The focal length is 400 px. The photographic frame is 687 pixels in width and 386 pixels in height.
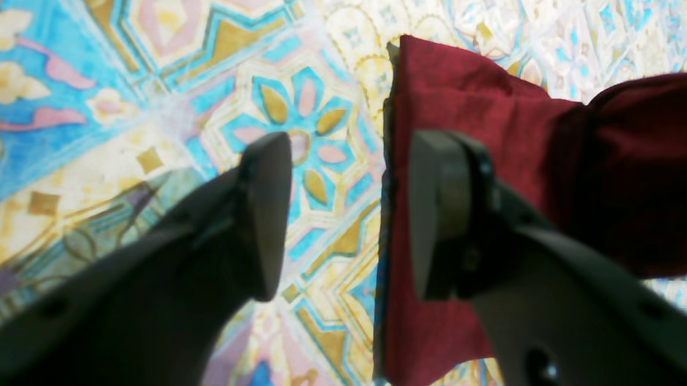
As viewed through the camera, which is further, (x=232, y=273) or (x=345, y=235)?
(x=345, y=235)

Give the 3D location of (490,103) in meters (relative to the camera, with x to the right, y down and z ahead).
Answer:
(0.088, -0.053, 0.229)

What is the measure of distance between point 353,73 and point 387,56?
0.085 ft

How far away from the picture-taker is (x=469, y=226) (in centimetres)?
8.5

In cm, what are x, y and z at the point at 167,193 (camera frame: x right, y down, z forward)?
(-6.7, 0.0, 15.5)

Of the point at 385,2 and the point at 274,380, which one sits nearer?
the point at 274,380

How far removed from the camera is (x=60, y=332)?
55mm

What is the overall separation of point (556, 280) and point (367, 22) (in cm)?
17.7

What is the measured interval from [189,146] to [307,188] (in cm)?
5.5

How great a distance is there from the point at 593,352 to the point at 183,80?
6.19 inches

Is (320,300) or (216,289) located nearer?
(216,289)

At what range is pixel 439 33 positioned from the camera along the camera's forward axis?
0.237 m

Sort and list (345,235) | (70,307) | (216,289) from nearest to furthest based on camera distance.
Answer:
(70,307), (216,289), (345,235)

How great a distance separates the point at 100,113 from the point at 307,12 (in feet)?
0.329

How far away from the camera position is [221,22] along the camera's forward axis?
0.165 m

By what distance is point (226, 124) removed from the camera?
16.7 centimetres

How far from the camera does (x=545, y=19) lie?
304 millimetres

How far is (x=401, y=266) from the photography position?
20.9 cm

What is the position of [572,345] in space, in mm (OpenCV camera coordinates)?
(38, 25, 64)

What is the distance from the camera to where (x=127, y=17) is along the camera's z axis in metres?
0.147

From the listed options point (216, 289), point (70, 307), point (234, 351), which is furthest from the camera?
point (234, 351)

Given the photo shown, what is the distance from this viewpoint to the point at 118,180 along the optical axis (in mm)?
146

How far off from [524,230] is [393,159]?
14.3 centimetres
